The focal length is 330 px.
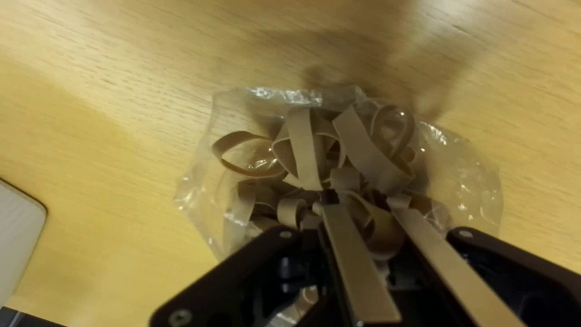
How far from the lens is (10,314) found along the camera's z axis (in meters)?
0.522

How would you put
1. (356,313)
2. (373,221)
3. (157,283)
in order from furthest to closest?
1. (157,283)
2. (373,221)
3. (356,313)

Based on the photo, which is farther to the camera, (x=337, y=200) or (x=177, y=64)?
(x=177, y=64)

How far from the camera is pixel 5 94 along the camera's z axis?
0.247 m

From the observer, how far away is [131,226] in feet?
1.043

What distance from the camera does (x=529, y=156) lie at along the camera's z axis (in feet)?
0.655

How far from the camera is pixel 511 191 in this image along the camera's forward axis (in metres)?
0.217

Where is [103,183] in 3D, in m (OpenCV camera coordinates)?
(-0.163, 0.015, 0.287)

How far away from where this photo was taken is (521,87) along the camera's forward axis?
0.177 m

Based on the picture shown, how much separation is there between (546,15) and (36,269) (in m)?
0.534

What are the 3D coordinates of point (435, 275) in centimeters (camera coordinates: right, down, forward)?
(4.0, 3.1, 9.3)

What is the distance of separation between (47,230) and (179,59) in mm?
270

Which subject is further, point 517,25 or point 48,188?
point 48,188

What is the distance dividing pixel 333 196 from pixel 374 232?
0.035 meters

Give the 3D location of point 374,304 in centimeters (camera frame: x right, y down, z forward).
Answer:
(1.9, 3.2, 7.7)

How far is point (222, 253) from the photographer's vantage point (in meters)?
0.309

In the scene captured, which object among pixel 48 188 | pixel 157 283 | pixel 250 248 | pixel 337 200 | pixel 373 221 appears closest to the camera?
pixel 250 248

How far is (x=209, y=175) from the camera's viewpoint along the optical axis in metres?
0.256

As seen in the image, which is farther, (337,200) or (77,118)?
(77,118)

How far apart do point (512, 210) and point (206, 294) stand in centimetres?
22.0

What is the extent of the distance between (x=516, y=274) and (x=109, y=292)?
43.8cm

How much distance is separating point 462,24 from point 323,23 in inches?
2.70

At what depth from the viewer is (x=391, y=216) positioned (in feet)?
0.433
